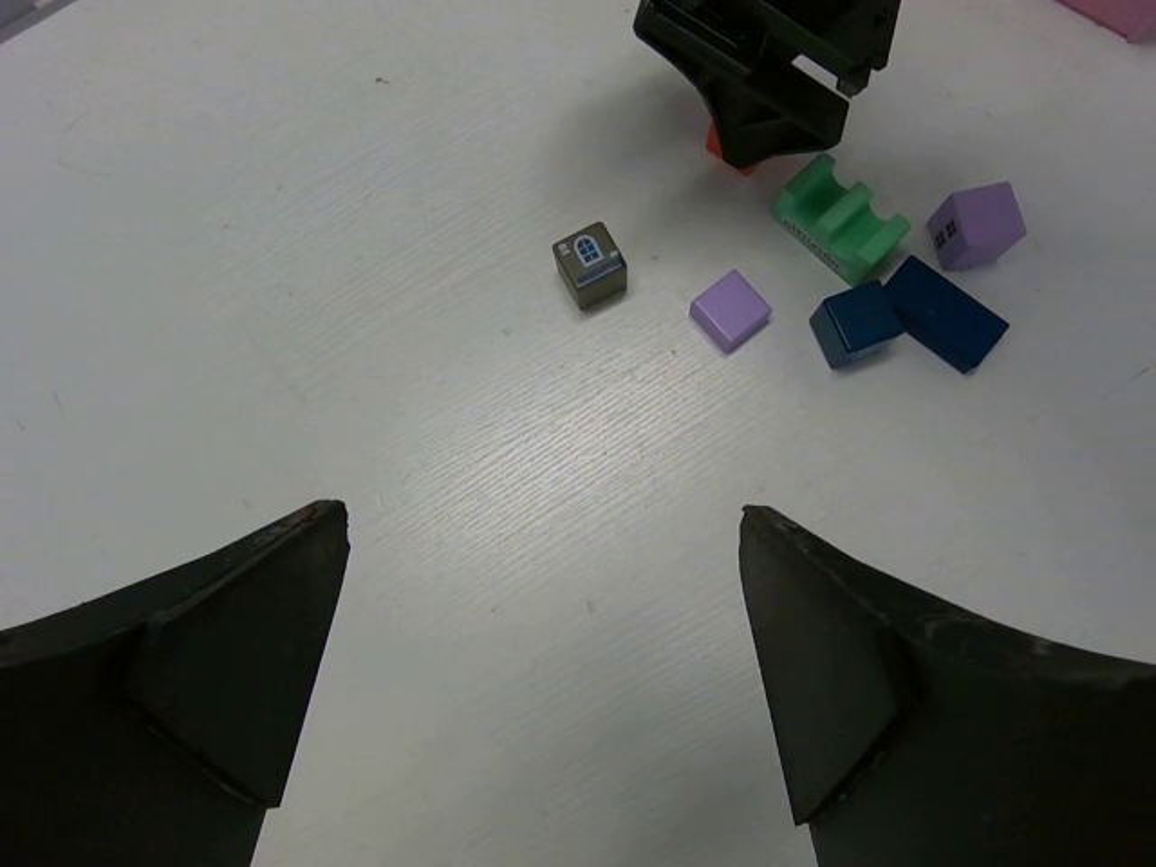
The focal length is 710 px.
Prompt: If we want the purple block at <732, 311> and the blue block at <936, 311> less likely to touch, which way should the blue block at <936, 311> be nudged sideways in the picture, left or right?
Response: right

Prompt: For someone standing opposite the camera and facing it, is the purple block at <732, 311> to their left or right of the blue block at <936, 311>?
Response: right

